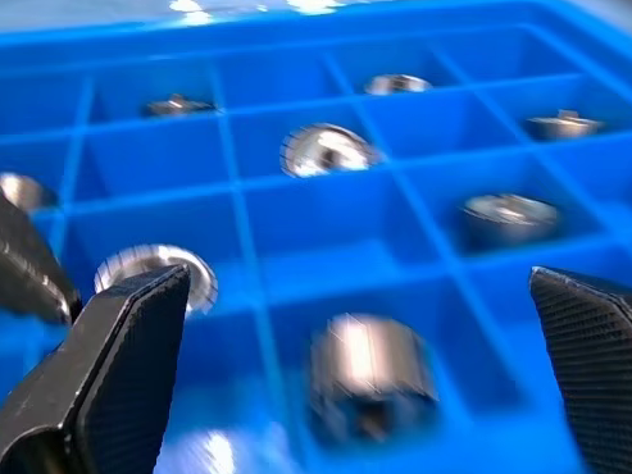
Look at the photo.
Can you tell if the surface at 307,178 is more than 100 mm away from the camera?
yes
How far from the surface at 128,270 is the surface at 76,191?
39 mm
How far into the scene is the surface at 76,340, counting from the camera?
69 mm
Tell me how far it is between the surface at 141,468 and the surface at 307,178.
115 mm
